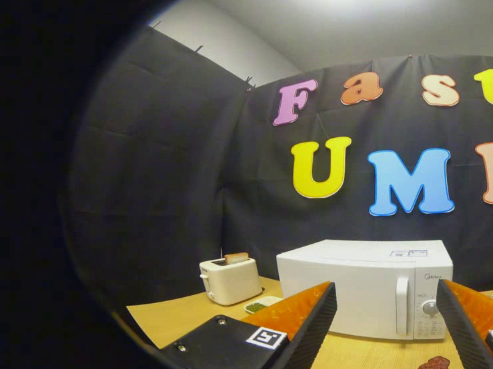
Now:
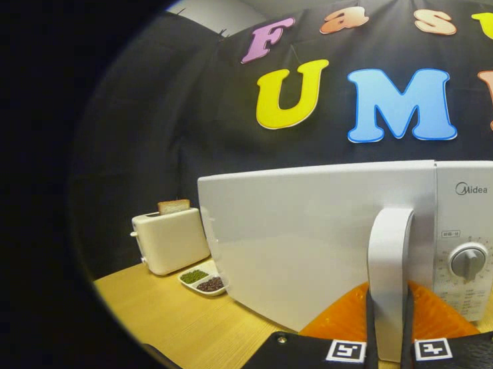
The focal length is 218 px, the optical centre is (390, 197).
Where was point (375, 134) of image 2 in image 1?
[390, 209]
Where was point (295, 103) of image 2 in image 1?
[326, 177]
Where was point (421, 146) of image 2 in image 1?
[425, 218]
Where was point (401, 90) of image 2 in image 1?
[410, 171]
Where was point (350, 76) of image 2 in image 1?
[369, 157]
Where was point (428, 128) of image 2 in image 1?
[431, 204]
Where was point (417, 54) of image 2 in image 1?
[424, 128]
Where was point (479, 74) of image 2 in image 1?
[477, 148]
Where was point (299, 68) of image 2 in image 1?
[327, 143]
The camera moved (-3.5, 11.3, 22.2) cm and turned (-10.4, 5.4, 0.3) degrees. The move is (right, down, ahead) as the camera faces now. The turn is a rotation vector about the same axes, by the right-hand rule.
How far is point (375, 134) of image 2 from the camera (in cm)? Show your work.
Match in image 1: (390, 209)
Lens distortion: too large to triangulate
Depth ≈ 65.5 cm
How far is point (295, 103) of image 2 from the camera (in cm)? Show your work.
Match in image 1: (326, 177)
Lens distortion: too large to triangulate
Depth ≈ 66.4 cm
